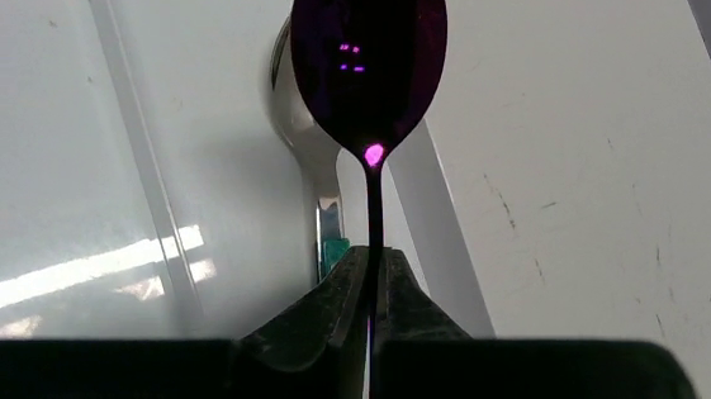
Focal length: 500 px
distance left right from fingers to the iridescent purple spoon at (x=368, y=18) in cm? Leave out the unit. Use signs: + is right. -0.1
What is the projected distance from the fingertips to the iridescent purple spoon along the approach direction in cm? Leave out the unit. 2.9
